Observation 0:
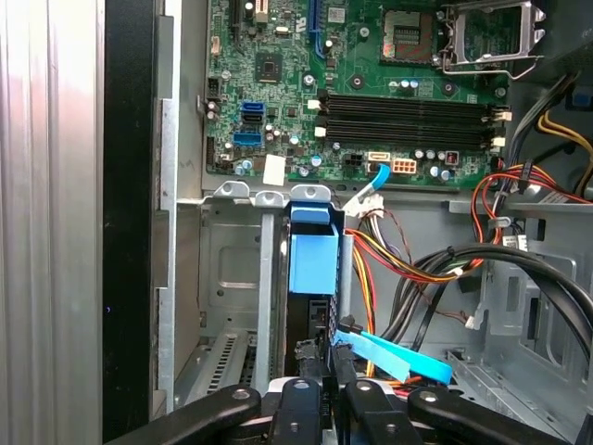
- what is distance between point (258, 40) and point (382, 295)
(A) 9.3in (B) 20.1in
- (A)
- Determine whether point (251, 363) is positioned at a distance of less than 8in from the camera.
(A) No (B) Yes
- (A)
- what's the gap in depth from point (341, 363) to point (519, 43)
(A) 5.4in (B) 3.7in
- (A)
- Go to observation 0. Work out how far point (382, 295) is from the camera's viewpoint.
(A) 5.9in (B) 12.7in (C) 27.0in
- (B)
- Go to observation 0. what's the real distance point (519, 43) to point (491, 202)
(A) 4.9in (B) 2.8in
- (A)
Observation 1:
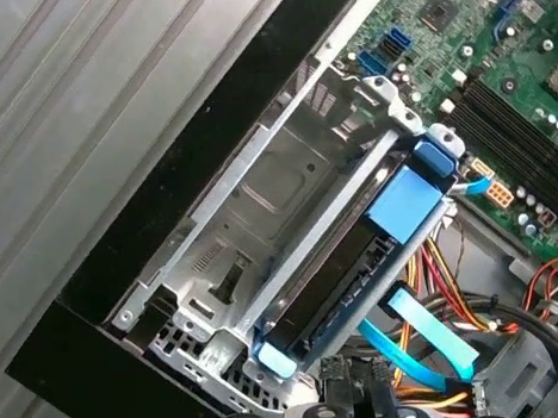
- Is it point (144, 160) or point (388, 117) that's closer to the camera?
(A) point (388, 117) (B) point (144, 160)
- (A)
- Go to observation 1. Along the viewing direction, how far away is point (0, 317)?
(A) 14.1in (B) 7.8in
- (A)
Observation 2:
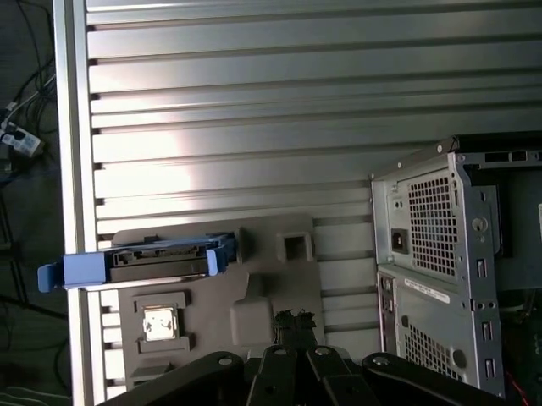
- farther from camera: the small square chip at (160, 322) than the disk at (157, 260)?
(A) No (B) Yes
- (B)
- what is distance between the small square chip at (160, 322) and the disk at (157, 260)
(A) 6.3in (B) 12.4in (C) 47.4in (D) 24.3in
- (A)
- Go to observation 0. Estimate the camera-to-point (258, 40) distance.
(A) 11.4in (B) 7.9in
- (A)
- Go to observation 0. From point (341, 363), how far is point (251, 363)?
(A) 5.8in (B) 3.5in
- (A)
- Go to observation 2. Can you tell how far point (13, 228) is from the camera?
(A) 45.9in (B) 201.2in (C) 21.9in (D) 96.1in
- (A)
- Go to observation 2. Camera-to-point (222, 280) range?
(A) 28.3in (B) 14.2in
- (B)
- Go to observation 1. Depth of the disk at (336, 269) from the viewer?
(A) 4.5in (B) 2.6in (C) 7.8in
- (C)
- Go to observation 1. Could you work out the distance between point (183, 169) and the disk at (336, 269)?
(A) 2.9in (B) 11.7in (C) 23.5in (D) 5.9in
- (A)
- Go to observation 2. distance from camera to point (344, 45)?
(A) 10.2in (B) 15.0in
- (B)
